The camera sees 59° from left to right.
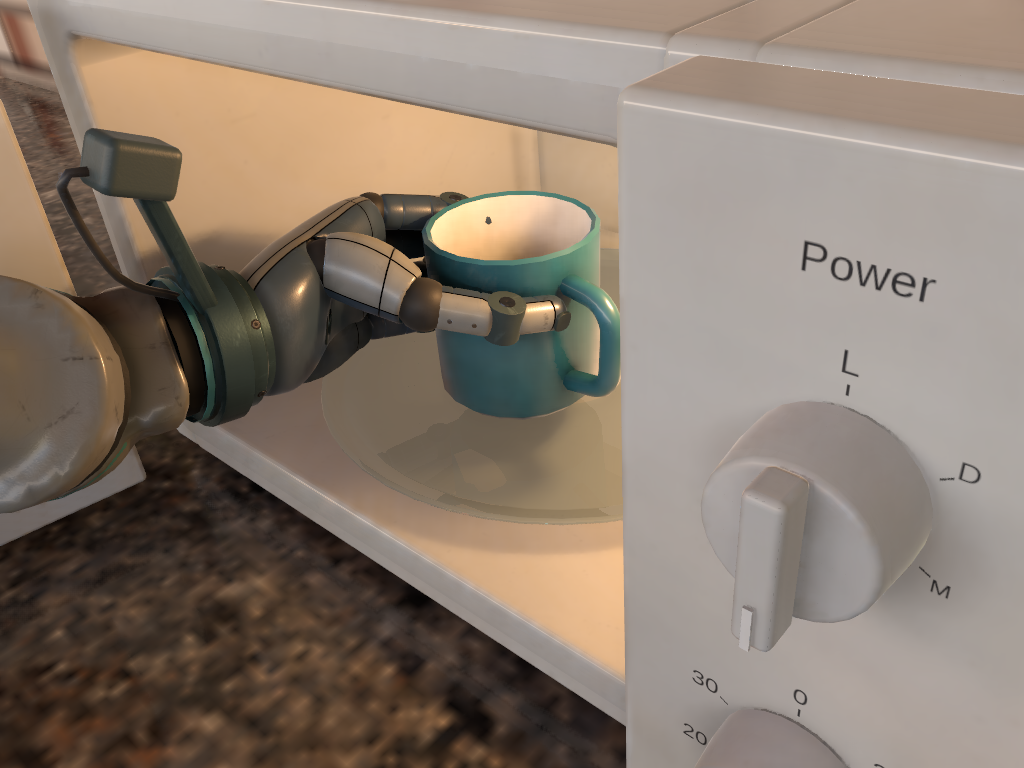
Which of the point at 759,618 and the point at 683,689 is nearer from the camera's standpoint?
the point at 759,618

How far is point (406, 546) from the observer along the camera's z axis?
0.41m

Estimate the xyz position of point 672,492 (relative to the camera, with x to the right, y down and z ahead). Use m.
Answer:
(0.039, 0.026, 0.221)

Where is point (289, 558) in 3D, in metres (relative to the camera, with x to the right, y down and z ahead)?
(-0.113, 0.088, 0.462)

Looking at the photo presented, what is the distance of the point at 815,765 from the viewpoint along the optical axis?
0.22 m

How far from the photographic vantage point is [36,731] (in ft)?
1.27

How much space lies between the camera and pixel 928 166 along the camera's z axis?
0.14 meters

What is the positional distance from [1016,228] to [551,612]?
0.26 m

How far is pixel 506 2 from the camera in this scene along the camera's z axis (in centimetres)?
24.4

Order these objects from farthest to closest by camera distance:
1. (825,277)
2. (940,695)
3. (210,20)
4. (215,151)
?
1. (215,151)
2. (210,20)
3. (940,695)
4. (825,277)

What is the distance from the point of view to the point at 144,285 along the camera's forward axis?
1.072 feet

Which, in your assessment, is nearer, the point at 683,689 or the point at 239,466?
the point at 683,689

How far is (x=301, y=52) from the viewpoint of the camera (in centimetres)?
28.8

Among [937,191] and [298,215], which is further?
[298,215]

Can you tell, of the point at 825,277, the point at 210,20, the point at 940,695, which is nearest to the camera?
the point at 825,277

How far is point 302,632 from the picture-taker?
16.54 inches

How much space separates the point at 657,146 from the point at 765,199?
2.4cm

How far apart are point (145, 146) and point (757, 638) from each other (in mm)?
230

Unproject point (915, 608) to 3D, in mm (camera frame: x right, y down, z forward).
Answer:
(83, 46, 187)

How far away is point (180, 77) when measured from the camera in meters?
0.44

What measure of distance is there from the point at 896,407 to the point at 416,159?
1.484 ft

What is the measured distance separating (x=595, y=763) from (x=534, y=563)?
8.2 centimetres

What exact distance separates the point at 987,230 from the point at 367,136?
1.465ft
